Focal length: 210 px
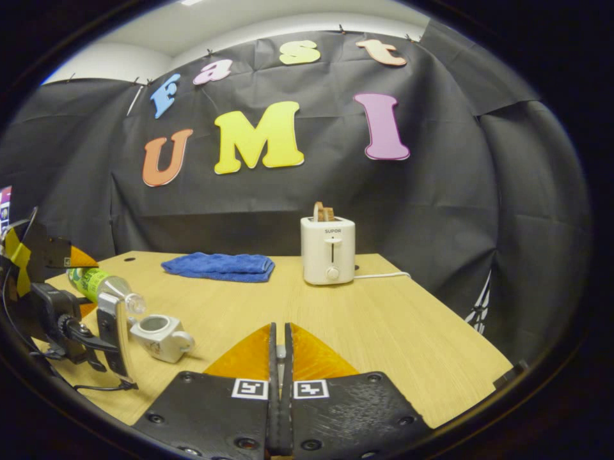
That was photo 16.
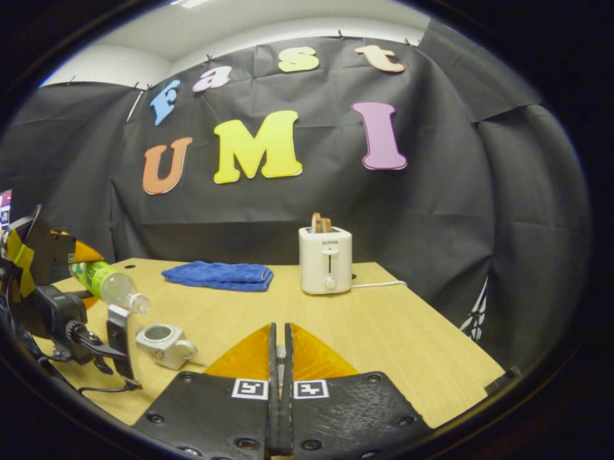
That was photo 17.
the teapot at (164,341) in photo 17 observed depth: 17 cm
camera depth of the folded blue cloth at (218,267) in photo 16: 55 cm
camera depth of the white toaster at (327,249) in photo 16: 46 cm
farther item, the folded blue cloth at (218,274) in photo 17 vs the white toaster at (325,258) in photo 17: the folded blue cloth
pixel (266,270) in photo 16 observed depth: 57 cm
